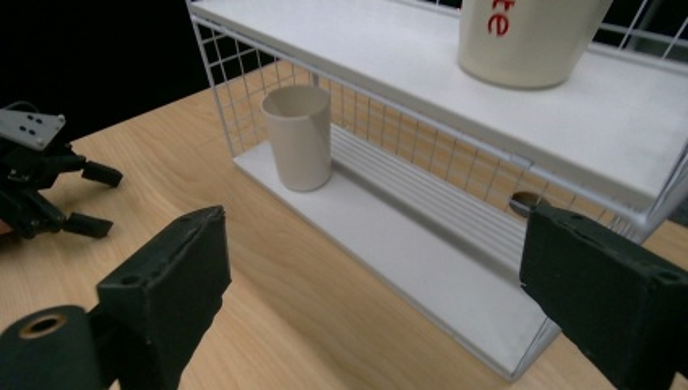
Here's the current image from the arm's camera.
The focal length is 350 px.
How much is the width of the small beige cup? 6.6cm.
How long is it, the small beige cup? 11.9cm.
